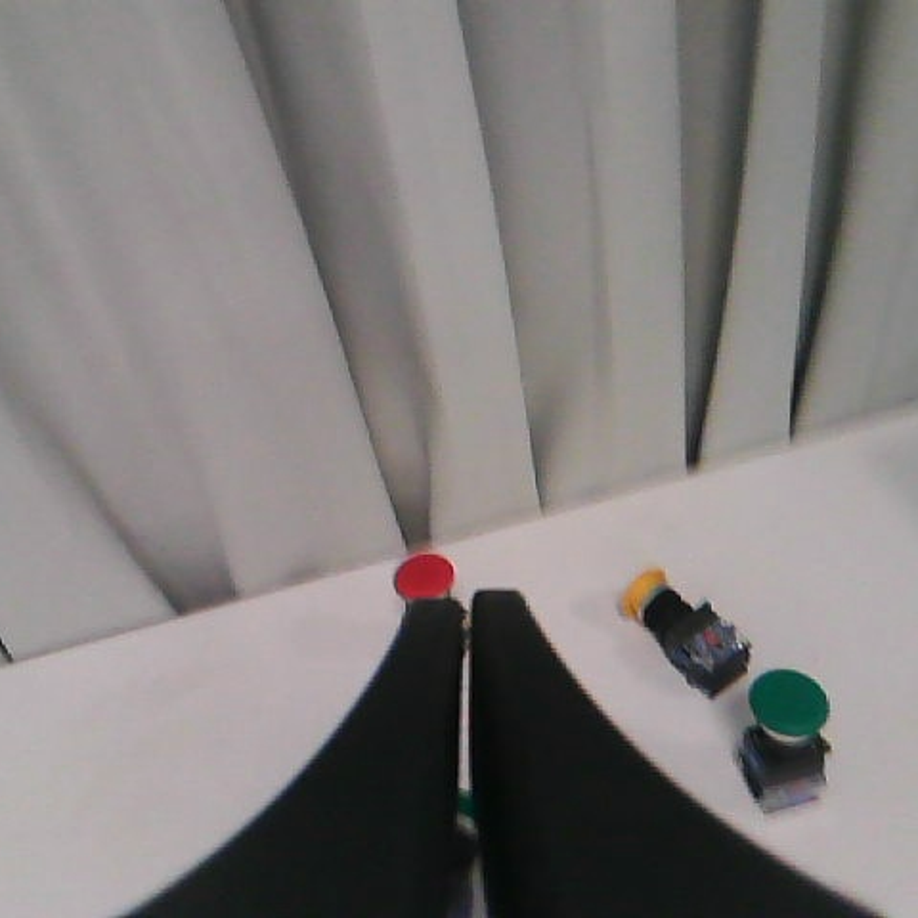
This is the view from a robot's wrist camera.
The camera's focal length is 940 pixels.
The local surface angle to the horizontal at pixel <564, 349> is 89 deg.
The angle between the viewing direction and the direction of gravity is 50 deg.
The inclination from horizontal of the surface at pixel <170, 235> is 87 deg.
